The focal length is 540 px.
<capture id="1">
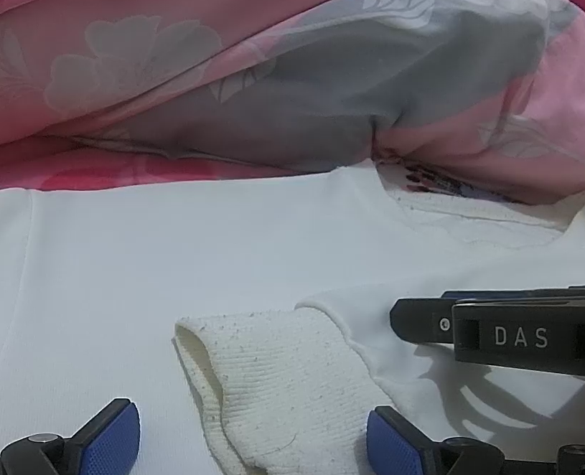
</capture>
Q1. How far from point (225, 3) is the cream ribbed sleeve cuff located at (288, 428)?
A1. 23.9cm.

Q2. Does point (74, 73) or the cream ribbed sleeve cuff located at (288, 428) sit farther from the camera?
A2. Point (74, 73).

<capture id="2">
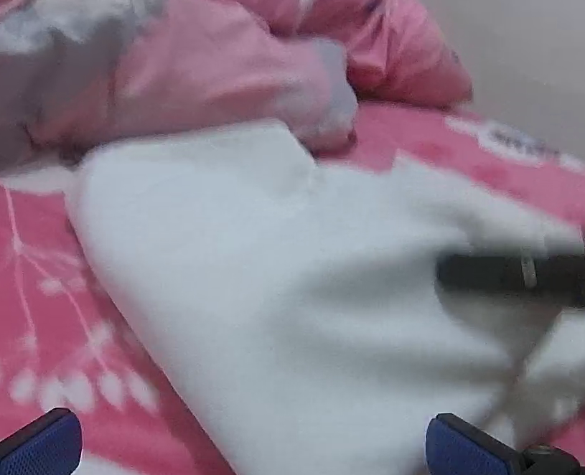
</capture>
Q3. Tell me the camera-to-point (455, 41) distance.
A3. 173.2cm.

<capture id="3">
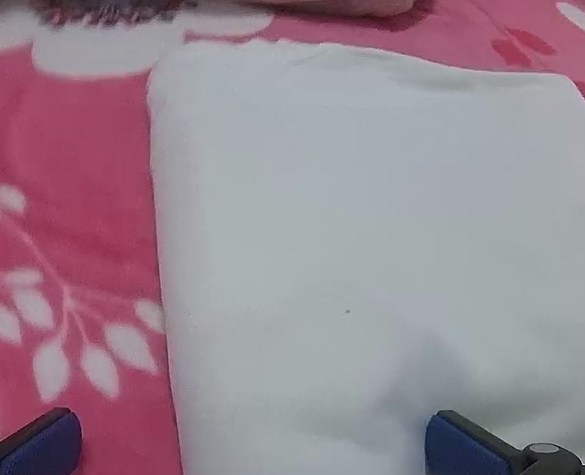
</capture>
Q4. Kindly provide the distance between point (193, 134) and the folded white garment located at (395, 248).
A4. 8.5cm.

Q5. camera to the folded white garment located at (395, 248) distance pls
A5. 16.6cm.

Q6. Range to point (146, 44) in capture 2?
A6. 45.2cm.

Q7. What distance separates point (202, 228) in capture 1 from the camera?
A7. 25.5cm.

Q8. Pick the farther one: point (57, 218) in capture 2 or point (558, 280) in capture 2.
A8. Point (57, 218) in capture 2.

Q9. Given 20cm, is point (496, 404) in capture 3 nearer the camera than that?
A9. Yes.

